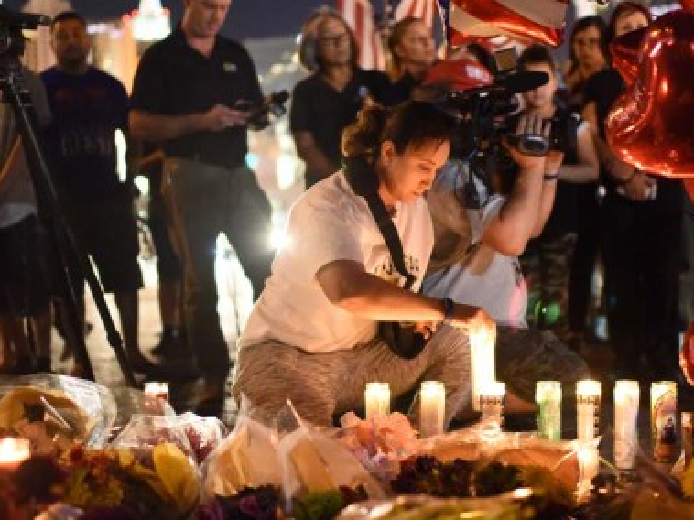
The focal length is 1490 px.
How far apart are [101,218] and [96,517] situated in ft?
13.2

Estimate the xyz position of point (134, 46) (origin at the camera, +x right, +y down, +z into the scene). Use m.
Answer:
(-4.18, -4.21, 29.67)

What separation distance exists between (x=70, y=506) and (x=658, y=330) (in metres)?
3.85

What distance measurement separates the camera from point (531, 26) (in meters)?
4.81

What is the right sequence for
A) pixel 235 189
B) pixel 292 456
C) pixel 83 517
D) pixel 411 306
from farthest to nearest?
pixel 235 189 > pixel 411 306 > pixel 292 456 > pixel 83 517

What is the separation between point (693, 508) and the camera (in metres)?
3.18

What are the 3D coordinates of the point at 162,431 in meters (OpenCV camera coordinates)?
(-0.51, 0.47, 4.15)

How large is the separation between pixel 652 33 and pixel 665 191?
3256 millimetres

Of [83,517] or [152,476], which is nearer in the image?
[83,517]

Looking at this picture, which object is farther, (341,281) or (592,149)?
(592,149)

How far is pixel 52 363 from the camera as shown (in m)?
7.18

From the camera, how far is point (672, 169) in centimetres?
345

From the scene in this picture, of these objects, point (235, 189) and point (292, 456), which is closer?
point (292, 456)

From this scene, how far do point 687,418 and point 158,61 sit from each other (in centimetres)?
323

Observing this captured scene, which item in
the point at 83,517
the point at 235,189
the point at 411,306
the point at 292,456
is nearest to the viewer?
the point at 83,517

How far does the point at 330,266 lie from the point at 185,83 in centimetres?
224

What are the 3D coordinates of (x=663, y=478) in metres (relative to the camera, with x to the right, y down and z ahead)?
(0.71, 0.49, 3.32)

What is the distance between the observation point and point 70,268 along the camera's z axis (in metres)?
5.65

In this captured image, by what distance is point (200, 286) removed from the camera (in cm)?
609

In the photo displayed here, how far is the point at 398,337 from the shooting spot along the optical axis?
4667 millimetres

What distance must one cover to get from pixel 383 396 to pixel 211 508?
883 millimetres

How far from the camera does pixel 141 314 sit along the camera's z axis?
10.6m

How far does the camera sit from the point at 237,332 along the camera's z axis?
8.48 m
